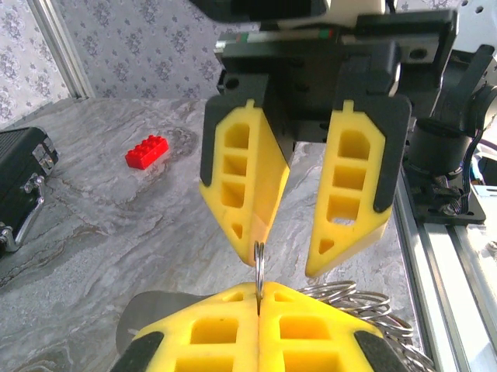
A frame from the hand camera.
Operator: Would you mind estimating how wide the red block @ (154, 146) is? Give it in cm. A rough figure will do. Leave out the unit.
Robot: 3
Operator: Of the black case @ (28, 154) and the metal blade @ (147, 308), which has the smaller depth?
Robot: metal blade
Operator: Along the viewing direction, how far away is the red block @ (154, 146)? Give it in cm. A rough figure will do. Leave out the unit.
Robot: 47
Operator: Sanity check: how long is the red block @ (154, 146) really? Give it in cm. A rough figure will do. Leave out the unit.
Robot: 7
